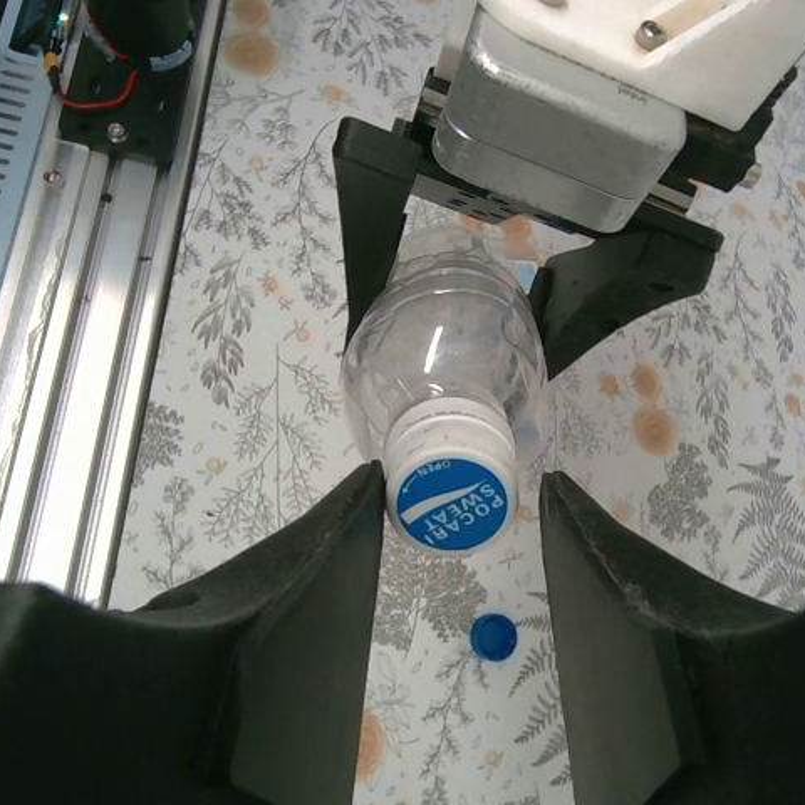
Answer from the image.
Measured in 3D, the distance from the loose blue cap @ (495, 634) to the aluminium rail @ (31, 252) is 38.9 centimeters.
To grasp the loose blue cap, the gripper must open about 3.2 centimeters.
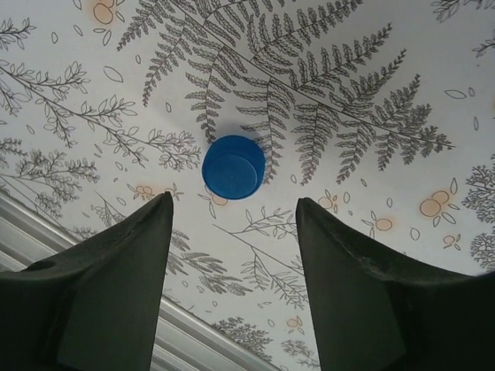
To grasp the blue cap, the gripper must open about 2.9 centimeters.
